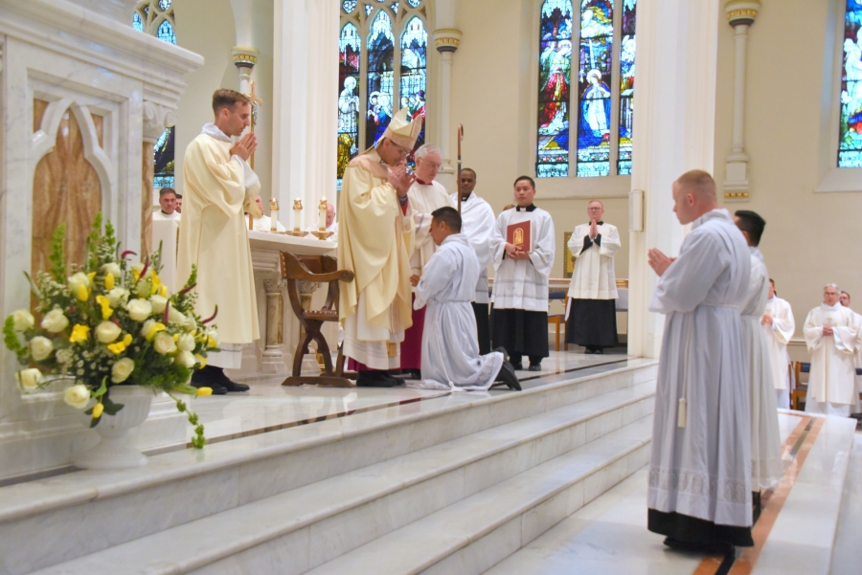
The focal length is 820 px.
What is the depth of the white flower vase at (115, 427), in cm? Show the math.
Endpoints: (115, 385), (115, 469)
Physical span ≈ 27.6 cm
Span in pixels = 469 - 385 = 84 px
Depth = focal length * physical span / span in pixels = 820 * 27.6 / 84 = 269.4 cm
